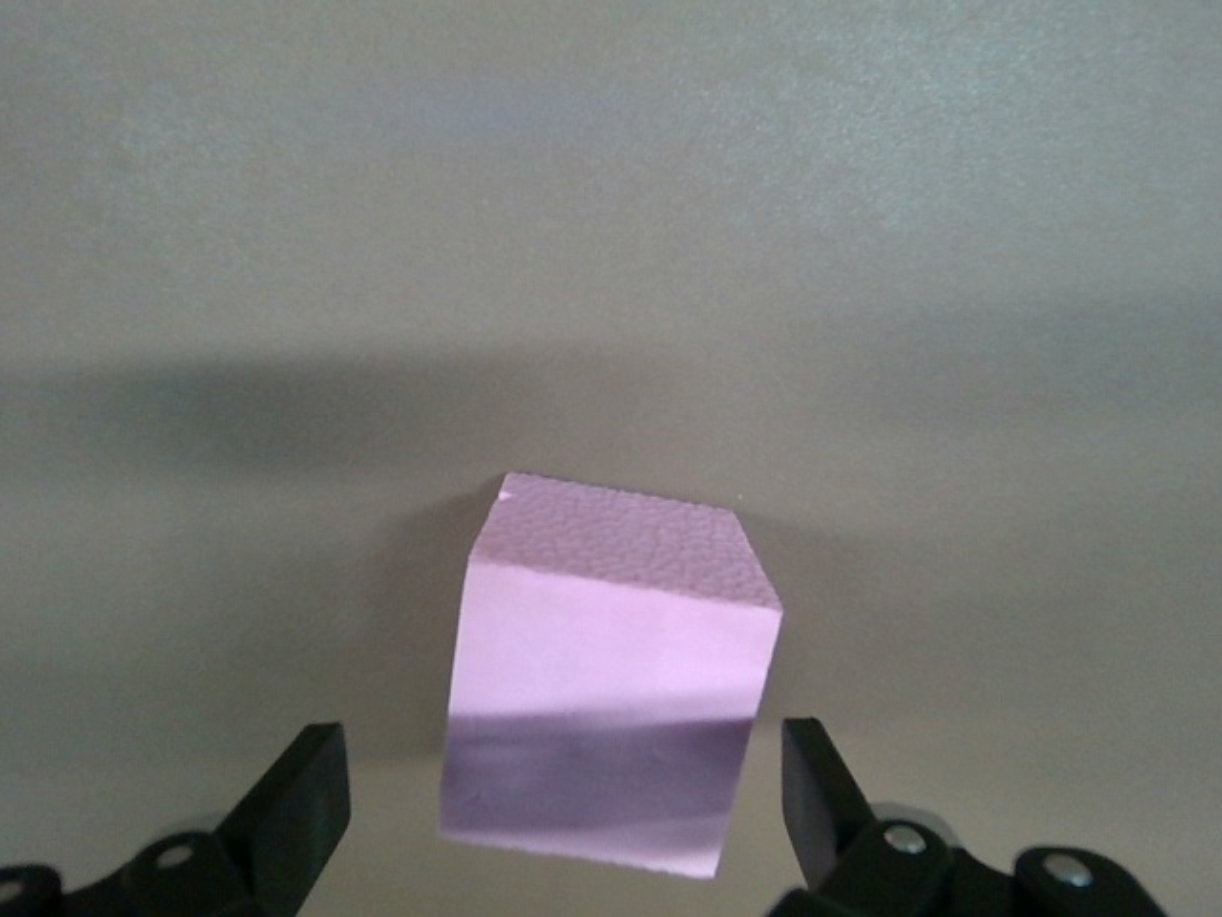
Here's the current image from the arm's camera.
[INFO] gripper opening for the purple block: 0.053 m
[INFO] the purple block end-to-end length: 0.078 m
